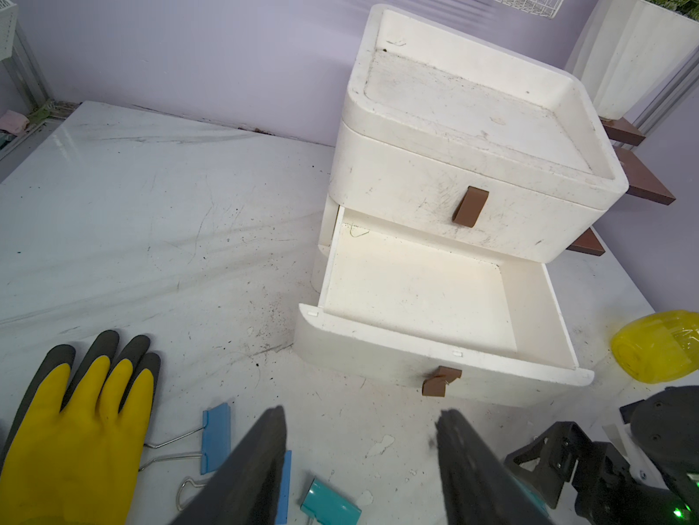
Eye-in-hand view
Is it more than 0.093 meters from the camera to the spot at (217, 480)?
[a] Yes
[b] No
b
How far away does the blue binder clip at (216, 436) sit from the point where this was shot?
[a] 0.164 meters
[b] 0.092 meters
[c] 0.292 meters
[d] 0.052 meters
c
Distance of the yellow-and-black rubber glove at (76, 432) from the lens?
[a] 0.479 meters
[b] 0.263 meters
b
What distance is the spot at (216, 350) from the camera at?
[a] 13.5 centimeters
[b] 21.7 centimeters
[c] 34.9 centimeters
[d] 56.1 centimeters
c
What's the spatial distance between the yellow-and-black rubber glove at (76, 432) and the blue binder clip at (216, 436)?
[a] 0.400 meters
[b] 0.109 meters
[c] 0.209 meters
b
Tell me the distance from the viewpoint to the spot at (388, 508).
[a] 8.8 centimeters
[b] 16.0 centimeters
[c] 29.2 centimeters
c
